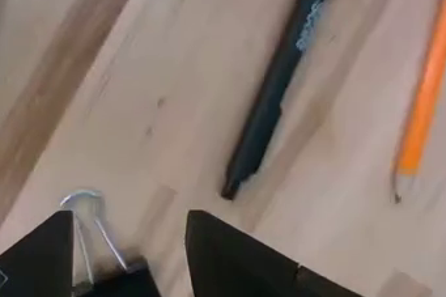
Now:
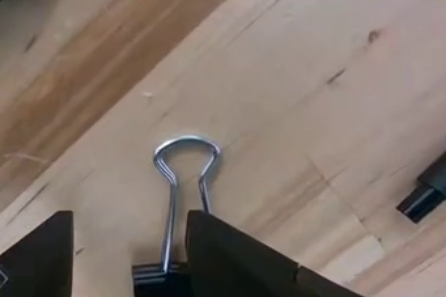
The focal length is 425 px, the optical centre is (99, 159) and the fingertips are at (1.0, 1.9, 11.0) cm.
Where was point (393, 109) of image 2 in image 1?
[191, 137]
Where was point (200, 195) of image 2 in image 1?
[98, 229]
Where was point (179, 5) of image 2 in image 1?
[41, 120]
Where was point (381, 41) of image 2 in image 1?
[166, 104]
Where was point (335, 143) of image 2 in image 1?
[168, 167]
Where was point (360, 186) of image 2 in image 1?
[195, 188]
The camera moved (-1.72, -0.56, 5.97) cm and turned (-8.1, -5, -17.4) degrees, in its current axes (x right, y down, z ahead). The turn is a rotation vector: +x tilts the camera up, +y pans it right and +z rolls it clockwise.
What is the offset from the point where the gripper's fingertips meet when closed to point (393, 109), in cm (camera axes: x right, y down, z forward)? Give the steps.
Match in image 1: (191, 137)
Lens distortion: small
With the camera's turn undone = (191, 137) rotated by (8.1, 5, 17.4) degrees = (243, 111)
Parallax in x = 243 − 393 = -150 px
Pixels from centre = 243 − 99 = 144 px
Depth = (focal length × move right − pixels from centre × move ahead) / parallax = (425 × (-1.72) − 144 × 5.97) / (-150) = (-731 − 859.68) / (-150) = -1590.68 / (-150) = 10.6 cm
Right of the camera = (x − centre x) × depth / focal length = (393 − 99) × 10.6 / 425 = 7.3 cm
Down from the camera = (y − centre y) × depth / focal length = (109 − 159) × 10.6 / 425 = -1.2 cm
Offset = (right, down, depth) − fingertips = (7.3, -1.2, 10.6) − (1.0, 1.9, 11.0) = (6.3, -3.1, -0.4) cm
Between the fingers? no
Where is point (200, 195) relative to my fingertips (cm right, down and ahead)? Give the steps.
Match in image 1: (98, 229)
Lens distortion: small
With the camera's turn undone = (98, 229) rotated by (8.1, 5, 17.4) degrees = (123, 171)
Parallax in x = 123 − 200 = -77 px
Pixels from centre = 123 − 99 = 24 px
Depth = (focal length × move right − pixels from centre × move ahead) / parallax = (425 × (-1.72) − 24 × 5.97) / (-77) = (-731 − 143.28) / (-77) = -874.28 / (-77) = 11.4 cm
Right of the camera = (x − centre x) × depth / focal length = (200 − 99) × 11.4 / 425 = 2.7 cm
Down from the camera = (y − centre y) × depth / focal length = (195 − 159) × 11.4 / 425 = 1.0 cm
Offset = (right, down, depth) − fingertips = (2.7, 1.0, 11.4) − (1.0, 1.9, 11.0) = (1.7, -0.9, 0.4) cm
Between the fingers? maybe
